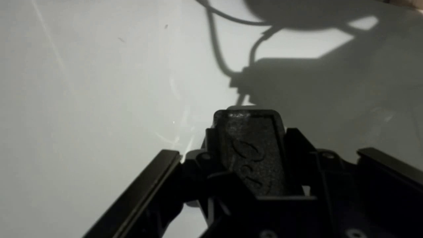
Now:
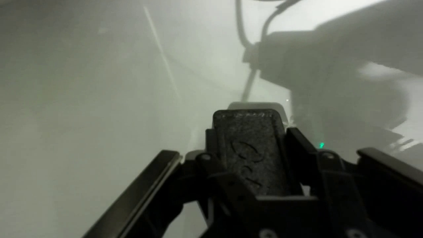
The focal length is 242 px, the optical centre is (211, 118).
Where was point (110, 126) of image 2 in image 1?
out of view
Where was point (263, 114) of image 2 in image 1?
moved
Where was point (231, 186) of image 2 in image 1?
on the gripper
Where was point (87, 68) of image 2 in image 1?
out of view
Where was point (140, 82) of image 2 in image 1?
out of view
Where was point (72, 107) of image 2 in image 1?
out of view
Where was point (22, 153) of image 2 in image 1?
out of view
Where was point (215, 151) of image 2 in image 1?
on the gripper
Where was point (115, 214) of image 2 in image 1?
on the gripper
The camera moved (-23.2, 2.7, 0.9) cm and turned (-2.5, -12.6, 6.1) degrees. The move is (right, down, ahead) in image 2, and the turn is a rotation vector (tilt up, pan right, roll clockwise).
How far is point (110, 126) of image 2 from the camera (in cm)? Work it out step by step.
In image 1: out of view, so can't triangulate
Depth by eye ~ 36.8 cm
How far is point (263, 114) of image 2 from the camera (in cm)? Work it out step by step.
In image 1: it moved, so can't triangulate
Depth by eye ~ 16.7 cm
